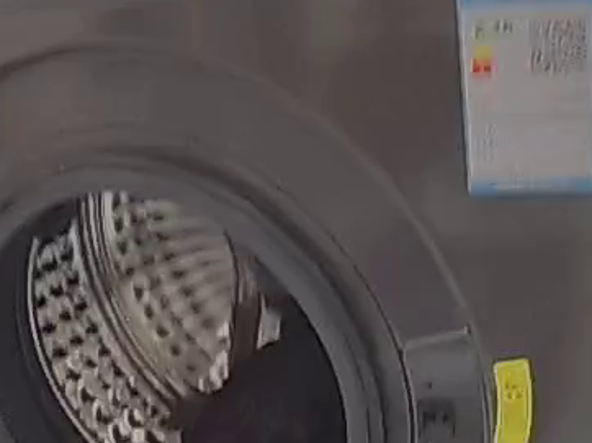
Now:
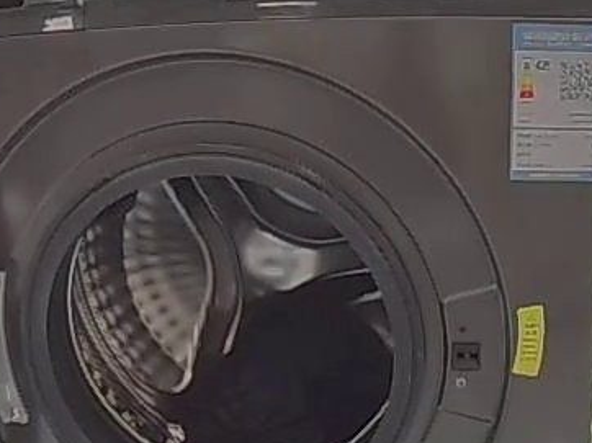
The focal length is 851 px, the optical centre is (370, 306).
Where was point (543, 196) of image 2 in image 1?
[516, 209]
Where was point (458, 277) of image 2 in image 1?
[416, 318]
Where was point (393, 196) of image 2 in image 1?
[324, 214]
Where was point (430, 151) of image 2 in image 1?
[362, 154]
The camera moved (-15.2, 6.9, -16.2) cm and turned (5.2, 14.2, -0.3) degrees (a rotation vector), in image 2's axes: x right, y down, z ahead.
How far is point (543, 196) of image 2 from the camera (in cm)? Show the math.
Same point in image 1: (516, 209)
Lens distortion: small
Corrected for the turn = (516, 209) rotated by (-5.2, -14.2, 0.3) degrees = (303, 288)
Shift in x = 303 - 543 = -240 px
Pixels from centre = 303 - 370 = -67 px
Depth = (focal length * move right - pixels from centre * move ahead) / shift = (851 * (-15.2) - (-67) * (-16.2)) / (-240) = (-12935.2 - 1085.4) / (-240) = -14020.6 / (-240) = 58.4 cm
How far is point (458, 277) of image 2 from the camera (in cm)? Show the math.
Same point in image 1: (416, 318)
Lens distortion: small
Corrected for the turn = (416, 318) rotated by (-5.2, -14.2, 0.3) degrees = (202, 397)
Shift in x = 202 - 458 = -256 px
Pixels from centre = 202 - 370 = -168 px
Depth = (focal length * move right - pixels from centre * move ahead) / shift = (851 * (-15.2) - (-168) * (-16.2)) / (-256) = (-12935.2 - 2721.6) / (-256) = -15656.8 / (-256) = 61.2 cm
